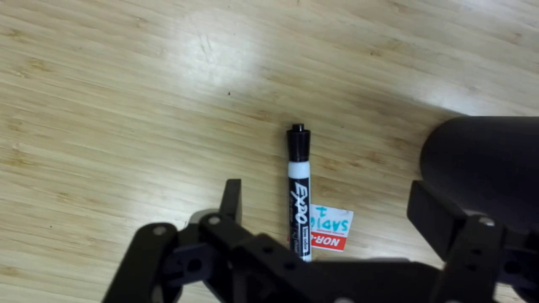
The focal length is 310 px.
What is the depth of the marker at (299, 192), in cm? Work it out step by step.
Physical size ≈ 1.6 cm
Endpoints: (288, 192), (310, 192)
Size in pixels = 310 − 288 = 22 px
Depth = focal length × physical size ÷ size in pixels = 310 × 1.6 ÷ 22 = 22.5 cm
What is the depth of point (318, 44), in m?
0.234
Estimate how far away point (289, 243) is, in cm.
26.8
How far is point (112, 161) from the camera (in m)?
0.241
